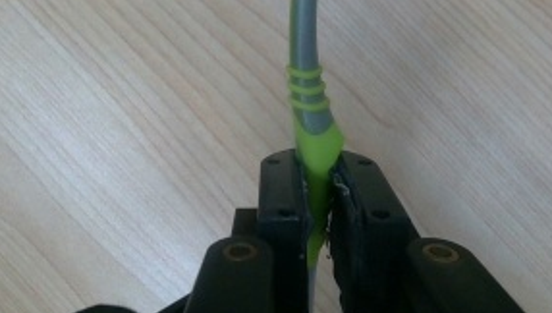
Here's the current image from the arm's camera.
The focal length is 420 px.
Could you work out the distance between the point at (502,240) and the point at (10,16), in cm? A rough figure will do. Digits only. 22
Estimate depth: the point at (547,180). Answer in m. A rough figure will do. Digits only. 0.17
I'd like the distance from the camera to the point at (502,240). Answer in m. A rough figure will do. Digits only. 0.17
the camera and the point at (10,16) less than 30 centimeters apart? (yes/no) Yes.
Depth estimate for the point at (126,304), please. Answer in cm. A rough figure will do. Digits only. 17
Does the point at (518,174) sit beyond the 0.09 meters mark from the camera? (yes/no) Yes.
